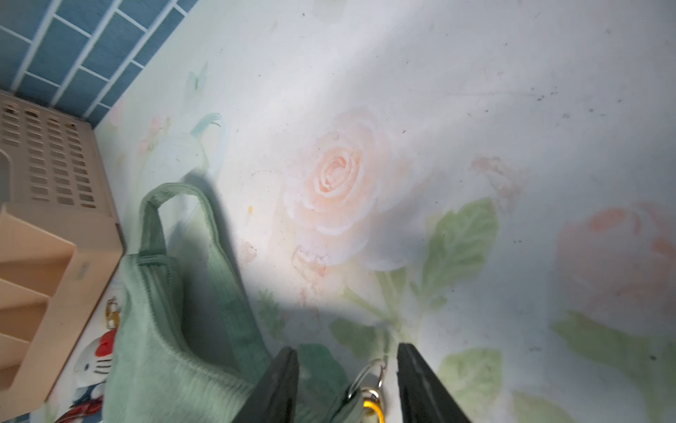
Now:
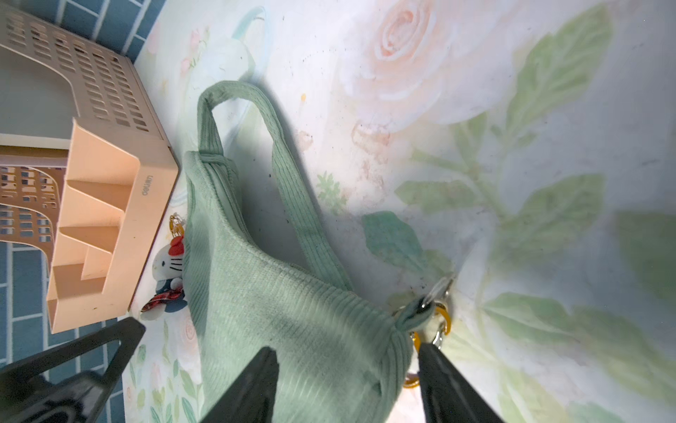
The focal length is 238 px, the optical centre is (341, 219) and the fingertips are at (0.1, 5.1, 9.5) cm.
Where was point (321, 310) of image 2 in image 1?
out of view
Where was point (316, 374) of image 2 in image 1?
out of view
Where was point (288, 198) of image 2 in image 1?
[226, 311]
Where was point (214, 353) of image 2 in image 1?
out of view
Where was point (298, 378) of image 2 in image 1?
out of view
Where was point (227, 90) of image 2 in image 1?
[172, 190]
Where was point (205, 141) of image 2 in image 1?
[146, 242]
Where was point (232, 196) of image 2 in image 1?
[169, 299]
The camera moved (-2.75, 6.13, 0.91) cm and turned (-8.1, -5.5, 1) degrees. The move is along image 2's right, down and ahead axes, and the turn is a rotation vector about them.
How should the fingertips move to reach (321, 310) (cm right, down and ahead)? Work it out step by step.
Same point in image 1: out of view, so can't triangulate
Estimated depth ~ 13.7 cm
Right of the camera ~ -1.1 cm
Down from the camera ~ 4.9 cm
Offset = (right, down, depth) - fingertips = (-1.1, 4.9, 13.7) - (0.1, 5.1, 9.5) = (-1.2, -0.2, 4.2) cm
Is that point where the fingertips would close? no
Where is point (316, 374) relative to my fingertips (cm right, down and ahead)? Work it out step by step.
Same point in image 1: out of view, so can't triangulate
Estimated depth ~ 13.6 cm
Right of the camera ~ -1.4 cm
Down from the camera ~ 8.3 cm
Offset = (right, down, depth) - fingertips = (-1.4, 8.3, 13.6) - (0.1, 5.1, 9.5) = (-1.5, 3.2, 4.1) cm
Is that point where the fingertips would close? no
